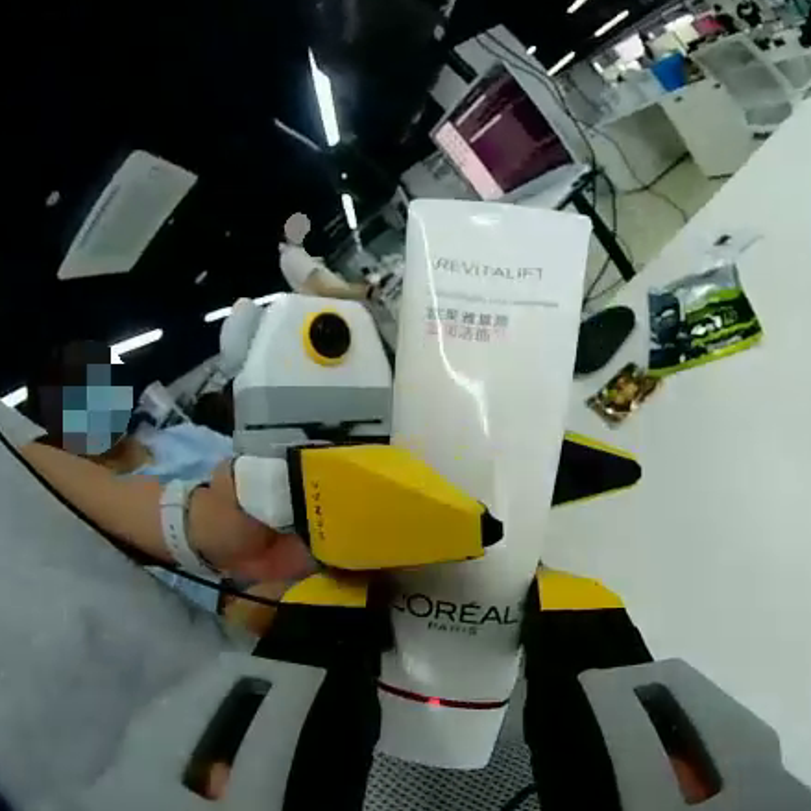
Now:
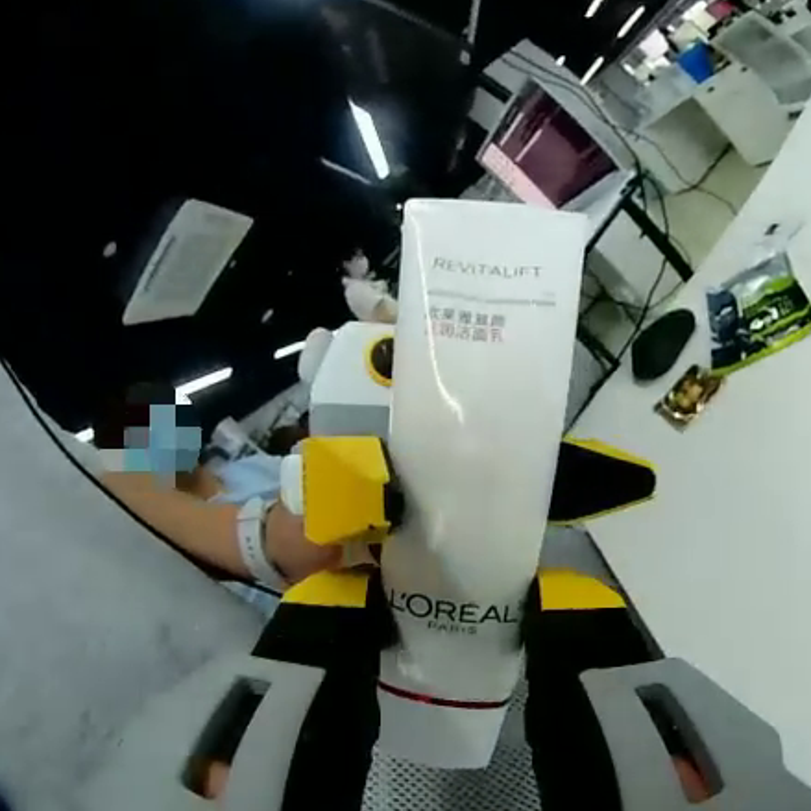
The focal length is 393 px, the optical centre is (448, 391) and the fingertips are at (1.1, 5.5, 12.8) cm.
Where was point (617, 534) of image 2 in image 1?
[558, 529]
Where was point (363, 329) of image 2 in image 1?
[299, 302]
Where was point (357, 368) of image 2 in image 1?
[297, 346]
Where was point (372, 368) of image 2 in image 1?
[311, 346]
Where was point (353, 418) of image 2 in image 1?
[296, 401]
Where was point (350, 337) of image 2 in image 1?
[286, 310]
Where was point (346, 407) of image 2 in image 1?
[288, 389]
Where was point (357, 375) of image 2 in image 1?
[297, 354]
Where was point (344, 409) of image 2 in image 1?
[286, 391]
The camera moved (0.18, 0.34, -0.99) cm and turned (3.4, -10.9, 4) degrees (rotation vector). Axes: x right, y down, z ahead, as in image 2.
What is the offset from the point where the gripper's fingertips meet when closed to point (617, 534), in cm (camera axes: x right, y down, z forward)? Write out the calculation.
In image 1: (558, 529)
Lens distortion: too large to triangulate
Estimated depth ≈ 26.9 cm
Right of the camera ≈ 13.1 cm
Down from the camera ≈ 11.1 cm
From the fingertips = (right, down, depth) - fingertips = (13.1, 11.1, 26.9) - (1.1, 5.5, 12.8) = (12.0, 5.6, 14.1) cm
Between the fingers? no
